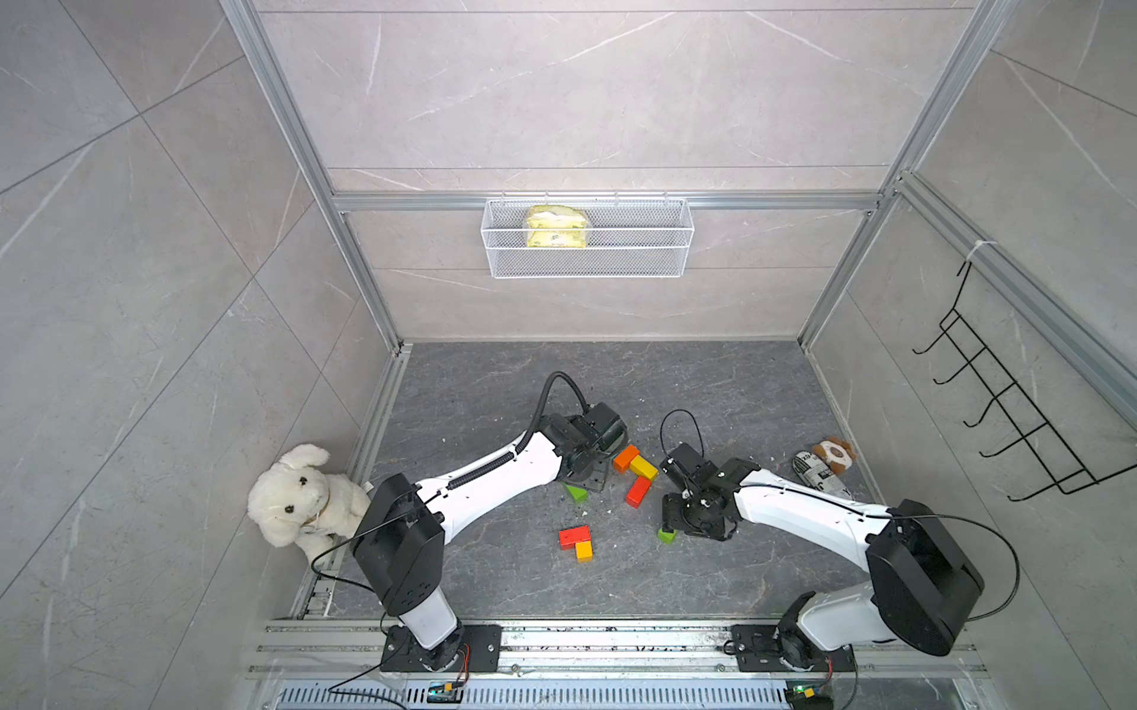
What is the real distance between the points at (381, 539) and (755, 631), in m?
0.664
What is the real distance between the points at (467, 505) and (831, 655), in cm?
70.3
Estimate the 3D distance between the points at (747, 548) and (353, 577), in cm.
77.7
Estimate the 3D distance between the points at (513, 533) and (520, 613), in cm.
14.9
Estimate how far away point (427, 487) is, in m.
0.472
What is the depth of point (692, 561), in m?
0.852
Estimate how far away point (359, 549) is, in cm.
47.4
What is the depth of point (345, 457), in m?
1.053
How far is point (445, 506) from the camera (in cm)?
46.2
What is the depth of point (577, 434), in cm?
61.0
